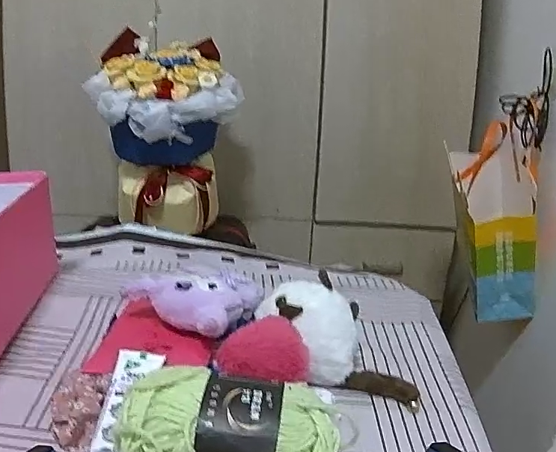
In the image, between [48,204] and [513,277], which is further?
[513,277]

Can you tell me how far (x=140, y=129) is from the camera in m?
0.912

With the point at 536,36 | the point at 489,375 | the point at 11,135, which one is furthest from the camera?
the point at 11,135

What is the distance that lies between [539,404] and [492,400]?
0.213 m

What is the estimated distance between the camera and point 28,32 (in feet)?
3.608

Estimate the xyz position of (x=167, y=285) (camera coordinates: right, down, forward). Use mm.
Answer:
(-87, 46, 432)

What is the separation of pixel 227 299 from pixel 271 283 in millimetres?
179

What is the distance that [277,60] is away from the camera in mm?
1158

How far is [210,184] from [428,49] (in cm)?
56.5

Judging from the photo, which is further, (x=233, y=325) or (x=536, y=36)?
(x=536, y=36)

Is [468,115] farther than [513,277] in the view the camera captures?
Yes

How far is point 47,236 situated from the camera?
0.528 meters

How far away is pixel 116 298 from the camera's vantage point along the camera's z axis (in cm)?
52.6

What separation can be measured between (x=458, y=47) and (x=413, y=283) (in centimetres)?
57.7

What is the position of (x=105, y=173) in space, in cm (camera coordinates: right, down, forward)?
(-38.2, -12.4, 121.2)

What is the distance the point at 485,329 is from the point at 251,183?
0.594m

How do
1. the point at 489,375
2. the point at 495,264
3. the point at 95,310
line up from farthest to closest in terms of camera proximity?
the point at 489,375 → the point at 495,264 → the point at 95,310

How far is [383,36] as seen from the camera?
1.149 m

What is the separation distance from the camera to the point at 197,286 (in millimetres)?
428

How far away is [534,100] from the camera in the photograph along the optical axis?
867mm

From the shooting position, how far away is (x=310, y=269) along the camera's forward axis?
0.666m

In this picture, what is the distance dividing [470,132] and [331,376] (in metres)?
0.967

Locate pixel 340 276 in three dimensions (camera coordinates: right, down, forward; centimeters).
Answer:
(7.2, 5.8, 64.3)
